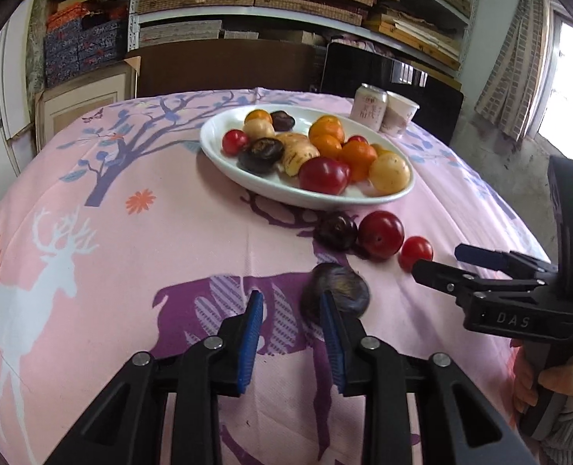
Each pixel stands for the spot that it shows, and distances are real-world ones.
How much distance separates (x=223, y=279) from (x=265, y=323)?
42 mm

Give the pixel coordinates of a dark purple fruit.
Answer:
[339,294]

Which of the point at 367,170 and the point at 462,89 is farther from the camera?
the point at 462,89

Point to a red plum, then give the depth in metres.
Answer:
(381, 234), 0.171 metres

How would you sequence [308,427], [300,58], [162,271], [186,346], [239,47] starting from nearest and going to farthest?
[308,427], [186,346], [162,271], [239,47], [300,58]

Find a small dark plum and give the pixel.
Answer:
(335, 236)

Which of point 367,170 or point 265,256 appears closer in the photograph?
point 265,256

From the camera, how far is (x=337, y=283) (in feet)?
0.448

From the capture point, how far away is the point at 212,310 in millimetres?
139

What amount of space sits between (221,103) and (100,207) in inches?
12.76

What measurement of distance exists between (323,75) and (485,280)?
3.677 feet

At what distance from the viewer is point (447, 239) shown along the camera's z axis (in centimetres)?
22.3

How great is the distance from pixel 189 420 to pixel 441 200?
35.2cm

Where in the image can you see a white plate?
(216, 154)

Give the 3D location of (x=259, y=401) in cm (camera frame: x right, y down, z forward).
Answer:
(-1.5, 9.0, 10.5)

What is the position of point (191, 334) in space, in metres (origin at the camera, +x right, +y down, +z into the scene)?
(-0.057, 0.060, 0.125)

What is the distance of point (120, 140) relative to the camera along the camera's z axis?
0.919ft

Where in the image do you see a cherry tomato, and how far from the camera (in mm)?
(415, 252), 176 mm

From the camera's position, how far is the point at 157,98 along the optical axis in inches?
16.63

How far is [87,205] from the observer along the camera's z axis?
182mm

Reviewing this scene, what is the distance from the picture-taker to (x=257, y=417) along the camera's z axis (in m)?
0.098

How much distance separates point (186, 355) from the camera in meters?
0.067
